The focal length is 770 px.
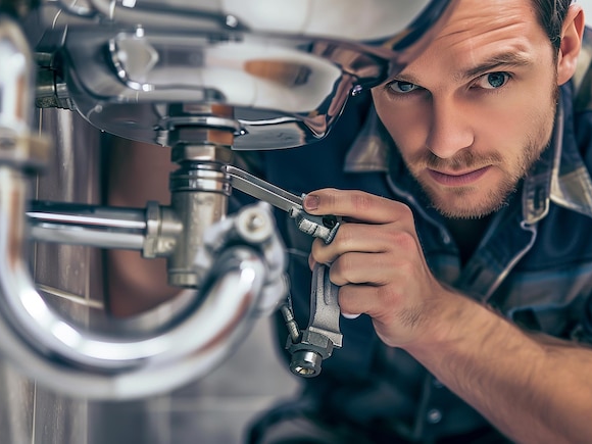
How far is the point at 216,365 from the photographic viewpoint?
338 mm

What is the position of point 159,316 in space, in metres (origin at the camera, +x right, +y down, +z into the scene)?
(-0.21, 0.14, 1.18)

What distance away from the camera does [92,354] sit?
0.33 m

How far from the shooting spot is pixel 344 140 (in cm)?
88

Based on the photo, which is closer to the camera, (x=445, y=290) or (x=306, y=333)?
(x=306, y=333)

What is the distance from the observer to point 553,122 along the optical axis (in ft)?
2.67

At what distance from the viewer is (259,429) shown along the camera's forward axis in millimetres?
1087

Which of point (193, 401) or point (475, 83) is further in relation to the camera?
point (193, 401)

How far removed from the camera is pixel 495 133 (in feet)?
2.25

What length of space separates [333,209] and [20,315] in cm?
26

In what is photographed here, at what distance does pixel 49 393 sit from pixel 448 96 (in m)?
0.40

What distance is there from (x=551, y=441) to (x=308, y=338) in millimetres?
419

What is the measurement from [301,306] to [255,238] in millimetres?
563

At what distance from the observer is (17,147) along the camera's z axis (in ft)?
0.98

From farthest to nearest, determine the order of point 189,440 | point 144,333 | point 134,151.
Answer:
1. point 189,440
2. point 134,151
3. point 144,333

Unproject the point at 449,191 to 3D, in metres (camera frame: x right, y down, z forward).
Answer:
(0.15, -0.03, 0.74)

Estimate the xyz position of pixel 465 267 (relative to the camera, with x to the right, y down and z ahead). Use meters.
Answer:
(0.19, 0.05, 0.85)

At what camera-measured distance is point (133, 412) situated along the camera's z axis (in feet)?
4.02

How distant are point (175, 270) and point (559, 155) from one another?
1.87 feet

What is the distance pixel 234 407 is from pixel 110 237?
1.06m

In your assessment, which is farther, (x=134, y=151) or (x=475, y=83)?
(x=134, y=151)

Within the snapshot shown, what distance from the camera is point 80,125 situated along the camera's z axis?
0.72 meters

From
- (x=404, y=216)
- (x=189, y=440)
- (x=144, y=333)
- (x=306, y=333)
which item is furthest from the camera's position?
(x=189, y=440)
